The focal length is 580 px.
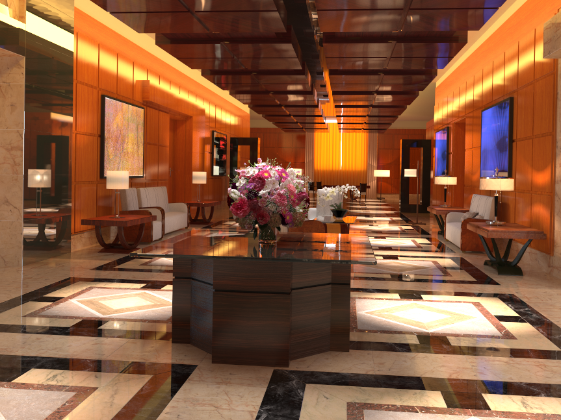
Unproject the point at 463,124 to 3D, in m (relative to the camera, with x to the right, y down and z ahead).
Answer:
(4.63, -2.18, 14.47)

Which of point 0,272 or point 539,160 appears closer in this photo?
point 0,272

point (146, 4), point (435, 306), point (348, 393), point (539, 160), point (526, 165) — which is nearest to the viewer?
point (348, 393)

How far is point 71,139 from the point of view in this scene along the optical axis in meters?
8.79

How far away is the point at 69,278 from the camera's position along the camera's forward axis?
681 cm

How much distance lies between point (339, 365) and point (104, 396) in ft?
4.97

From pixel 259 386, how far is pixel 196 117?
12.8 meters

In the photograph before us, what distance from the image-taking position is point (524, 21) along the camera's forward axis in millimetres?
8743

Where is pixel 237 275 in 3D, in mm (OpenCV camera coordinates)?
(-285, 435, 3863)

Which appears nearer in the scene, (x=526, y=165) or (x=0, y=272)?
(x=0, y=272)

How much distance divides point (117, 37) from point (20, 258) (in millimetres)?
4854

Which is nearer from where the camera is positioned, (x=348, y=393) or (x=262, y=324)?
(x=348, y=393)

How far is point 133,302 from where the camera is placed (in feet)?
18.6

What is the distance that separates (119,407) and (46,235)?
5.60 m

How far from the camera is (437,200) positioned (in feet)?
55.1

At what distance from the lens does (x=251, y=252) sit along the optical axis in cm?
392

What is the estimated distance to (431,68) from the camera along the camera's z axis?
1059 cm

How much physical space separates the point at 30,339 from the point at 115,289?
6.13ft

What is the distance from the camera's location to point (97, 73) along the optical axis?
31.9ft

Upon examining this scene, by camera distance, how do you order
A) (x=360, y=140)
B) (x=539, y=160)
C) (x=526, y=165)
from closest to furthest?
(x=539, y=160) < (x=526, y=165) < (x=360, y=140)

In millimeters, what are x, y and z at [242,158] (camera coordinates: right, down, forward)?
(-1555, -2149, 23680)

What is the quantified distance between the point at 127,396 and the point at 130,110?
8.59 metres

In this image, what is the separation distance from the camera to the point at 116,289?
6.24 m
